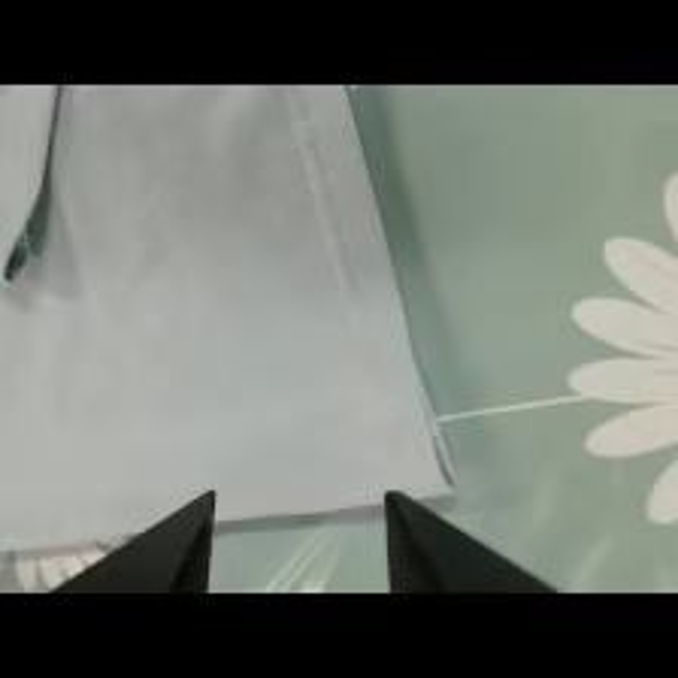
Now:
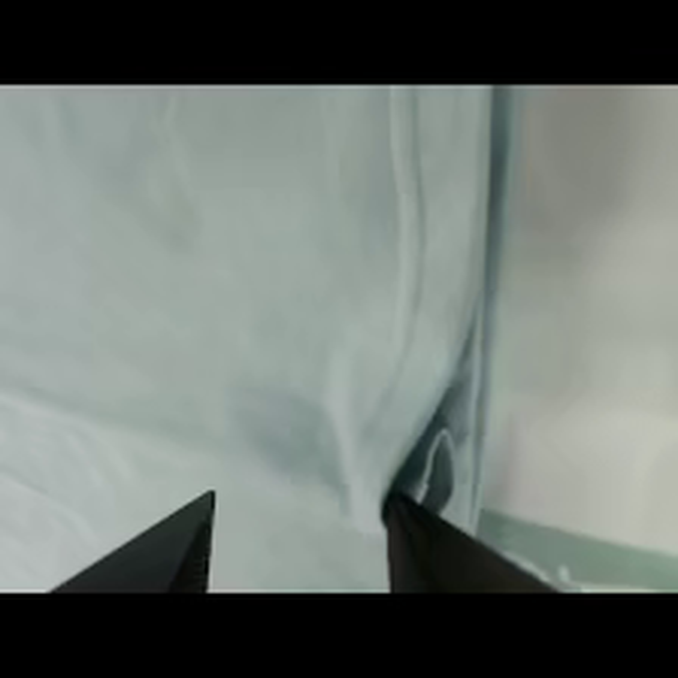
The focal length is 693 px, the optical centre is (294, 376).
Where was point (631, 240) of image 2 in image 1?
out of view
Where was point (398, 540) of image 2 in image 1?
on the gripper
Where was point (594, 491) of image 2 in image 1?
out of view
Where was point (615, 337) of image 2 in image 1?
out of view
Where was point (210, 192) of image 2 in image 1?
out of view
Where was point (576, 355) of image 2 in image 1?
out of view
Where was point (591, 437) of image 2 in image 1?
out of view
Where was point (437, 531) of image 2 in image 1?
on the gripper
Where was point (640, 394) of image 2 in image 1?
out of view
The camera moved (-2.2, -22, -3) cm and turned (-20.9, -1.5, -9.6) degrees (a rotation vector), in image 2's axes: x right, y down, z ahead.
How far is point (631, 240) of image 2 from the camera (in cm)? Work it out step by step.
In image 1: out of view, so can't triangulate
Depth ≈ 15.5 cm
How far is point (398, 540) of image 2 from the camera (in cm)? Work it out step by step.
In image 1: it moves with the camera, so can't triangulate
Depth ≈ 17.7 cm
